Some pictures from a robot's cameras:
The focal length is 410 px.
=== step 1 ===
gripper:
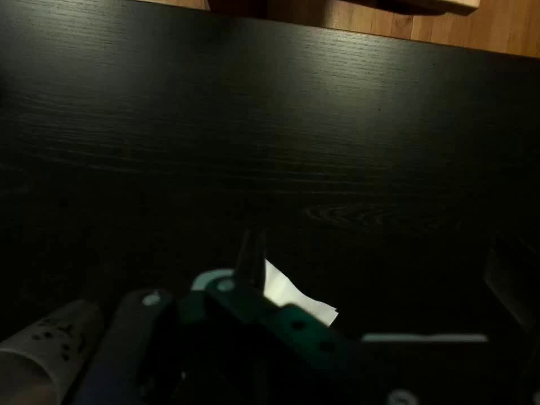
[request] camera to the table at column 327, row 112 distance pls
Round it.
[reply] Around 53 cm.
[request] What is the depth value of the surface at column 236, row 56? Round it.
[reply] Around 52 cm.
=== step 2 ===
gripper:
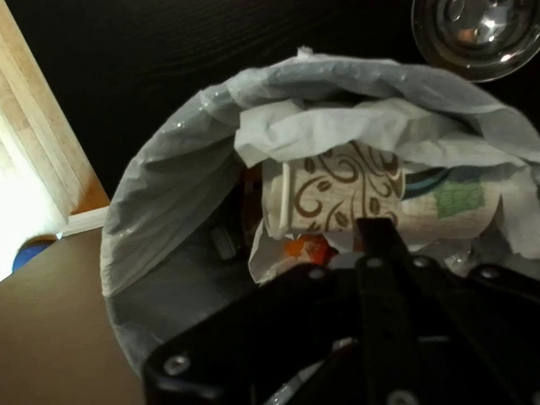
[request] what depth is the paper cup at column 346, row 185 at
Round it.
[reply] Around 20 cm.
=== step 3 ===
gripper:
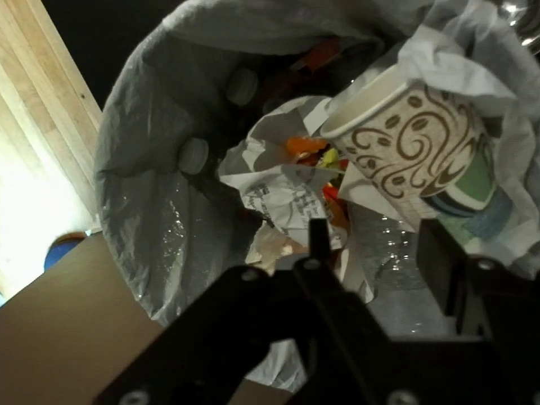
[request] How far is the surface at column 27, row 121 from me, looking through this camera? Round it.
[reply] Around 139 cm.
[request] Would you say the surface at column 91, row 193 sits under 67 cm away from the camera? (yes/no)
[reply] No.
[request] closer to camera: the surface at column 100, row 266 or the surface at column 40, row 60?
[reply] The surface at column 100, row 266.
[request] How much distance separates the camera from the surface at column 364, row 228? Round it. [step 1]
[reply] Around 55 cm.
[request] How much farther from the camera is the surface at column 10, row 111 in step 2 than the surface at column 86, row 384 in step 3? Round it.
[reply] 71 cm.
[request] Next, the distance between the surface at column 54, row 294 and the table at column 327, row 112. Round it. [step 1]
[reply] Around 42 cm.
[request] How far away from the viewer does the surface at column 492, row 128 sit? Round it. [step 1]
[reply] Around 54 cm.
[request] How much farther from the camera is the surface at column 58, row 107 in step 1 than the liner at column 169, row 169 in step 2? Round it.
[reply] 30 cm.
